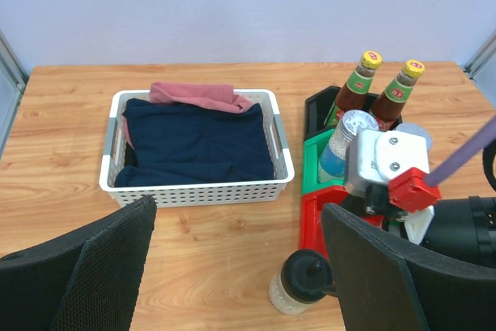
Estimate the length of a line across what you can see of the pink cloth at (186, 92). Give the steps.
True size ≈ 18.3 cm
Edge pixels: (150, 88), (249, 101)
Size in the image = sqrt((249 - 150)^2 + (101 - 88)^2) = 100 px
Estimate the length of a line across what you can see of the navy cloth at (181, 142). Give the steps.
True size ≈ 23.7 cm
Edge pixels: (132, 142), (266, 142)
Size in the image = 266 - 132 = 134 px
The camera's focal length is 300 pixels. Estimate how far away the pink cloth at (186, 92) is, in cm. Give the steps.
Distance = focal length * true size / size in the image = 300 * 18.3 / 100 = 54.9 cm
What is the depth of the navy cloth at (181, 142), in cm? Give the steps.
Distance = focal length * true size / size in the image = 300 * 23.7 / 134 = 53.1 cm
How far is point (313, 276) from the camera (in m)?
0.356
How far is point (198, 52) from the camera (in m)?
0.706
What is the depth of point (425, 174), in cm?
16.2
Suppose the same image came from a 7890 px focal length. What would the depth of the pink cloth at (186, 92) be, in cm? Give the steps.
Distance = focal length * true size / size in the image = 7890 * 18.3 / 100 = 1443.9 cm
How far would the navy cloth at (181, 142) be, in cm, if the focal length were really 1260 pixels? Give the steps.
Distance = focal length * true size / size in the image = 1260 * 23.7 / 134 = 222.9 cm
